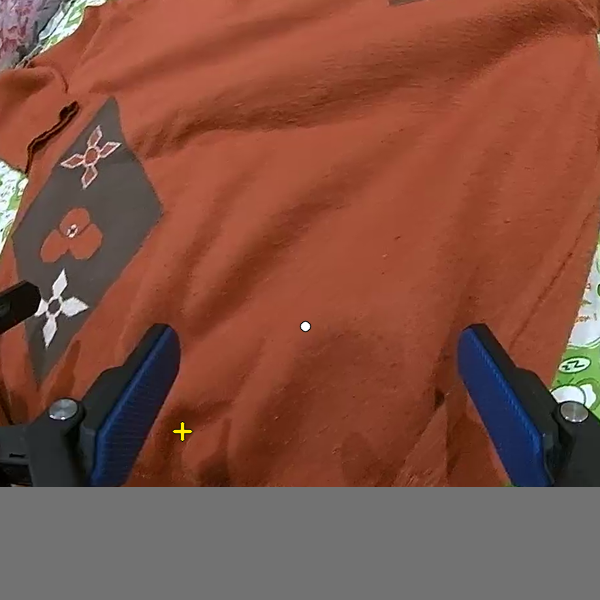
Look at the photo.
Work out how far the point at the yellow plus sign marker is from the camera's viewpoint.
0.18m
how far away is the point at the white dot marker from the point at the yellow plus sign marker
0.09m
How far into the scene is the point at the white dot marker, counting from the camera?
0.18m
